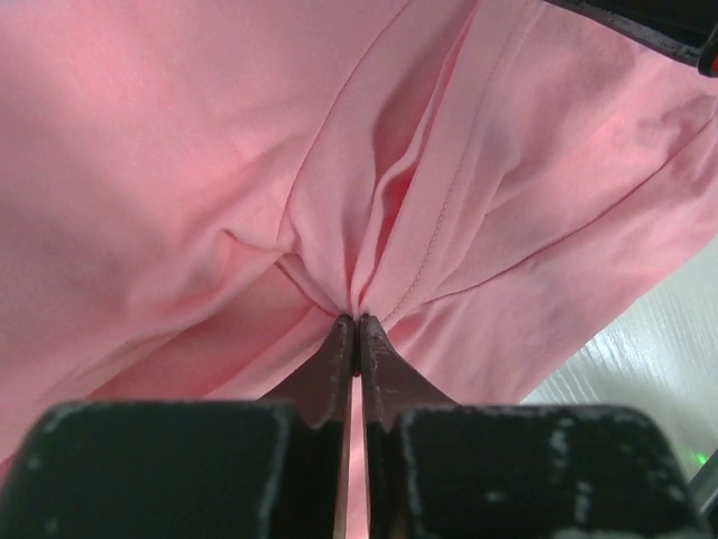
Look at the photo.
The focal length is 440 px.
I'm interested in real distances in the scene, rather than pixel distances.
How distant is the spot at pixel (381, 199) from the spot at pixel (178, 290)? 7.6 cm
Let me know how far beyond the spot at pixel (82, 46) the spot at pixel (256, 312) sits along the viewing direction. 4.2 cm
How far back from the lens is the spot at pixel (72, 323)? 13.4 cm
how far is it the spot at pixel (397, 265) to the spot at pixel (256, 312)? 5.4 cm
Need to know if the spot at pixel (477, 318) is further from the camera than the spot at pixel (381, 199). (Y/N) Y
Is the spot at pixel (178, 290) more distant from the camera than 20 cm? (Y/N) N
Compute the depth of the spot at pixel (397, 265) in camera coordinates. 16.4 cm
